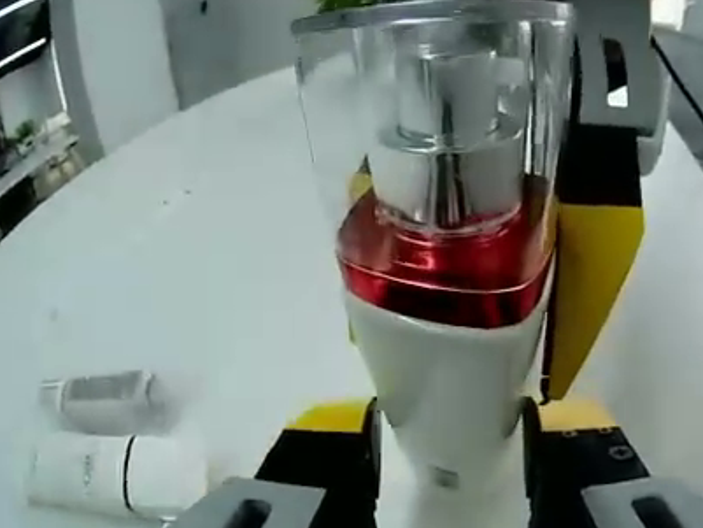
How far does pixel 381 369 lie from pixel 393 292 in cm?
2.6

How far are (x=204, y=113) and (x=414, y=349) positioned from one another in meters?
0.94

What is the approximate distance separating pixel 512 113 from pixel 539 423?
7.6 cm

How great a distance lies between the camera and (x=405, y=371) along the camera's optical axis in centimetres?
7.8

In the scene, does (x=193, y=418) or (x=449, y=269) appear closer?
(x=449, y=269)

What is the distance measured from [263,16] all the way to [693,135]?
2720mm

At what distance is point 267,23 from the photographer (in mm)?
2255

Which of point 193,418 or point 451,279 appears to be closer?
point 451,279

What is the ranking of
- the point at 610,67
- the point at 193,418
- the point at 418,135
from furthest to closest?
1. the point at 193,418
2. the point at 610,67
3. the point at 418,135

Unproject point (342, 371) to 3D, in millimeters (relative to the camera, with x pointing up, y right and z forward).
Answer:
(-58, -6, 198)

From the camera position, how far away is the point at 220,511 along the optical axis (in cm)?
6.1

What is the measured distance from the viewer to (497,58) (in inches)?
1.61

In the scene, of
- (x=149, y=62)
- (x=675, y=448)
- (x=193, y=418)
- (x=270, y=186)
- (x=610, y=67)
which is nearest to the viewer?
(x=610, y=67)

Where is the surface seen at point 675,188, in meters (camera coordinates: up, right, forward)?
(0.073, 0.316, 0.258)

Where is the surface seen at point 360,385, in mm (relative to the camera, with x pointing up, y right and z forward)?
(-63, 3, 188)

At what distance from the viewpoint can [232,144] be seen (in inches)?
21.80

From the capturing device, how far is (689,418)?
115 mm

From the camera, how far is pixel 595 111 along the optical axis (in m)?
0.07

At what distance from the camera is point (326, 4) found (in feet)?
2.40

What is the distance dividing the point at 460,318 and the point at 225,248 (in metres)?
0.29

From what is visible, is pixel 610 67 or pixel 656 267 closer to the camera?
pixel 610 67

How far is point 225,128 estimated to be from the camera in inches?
25.49

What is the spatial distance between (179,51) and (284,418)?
344.2cm
